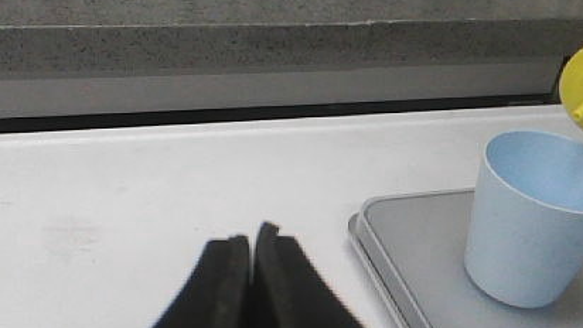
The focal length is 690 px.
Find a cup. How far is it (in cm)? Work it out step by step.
Position in the image: (527, 242)
Opposite edges: (482, 288), (577, 141)
Span in pixels = √((577 − 482)² + (288 − 141)²) = 175 px
Real span ≈ 10.0 cm
Depth = focal length × real span ÷ span in pixels = 690 × 10.0 ÷ 175 = 39.4 cm
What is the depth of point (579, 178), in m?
0.394
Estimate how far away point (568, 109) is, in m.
0.416
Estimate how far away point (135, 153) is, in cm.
56.3
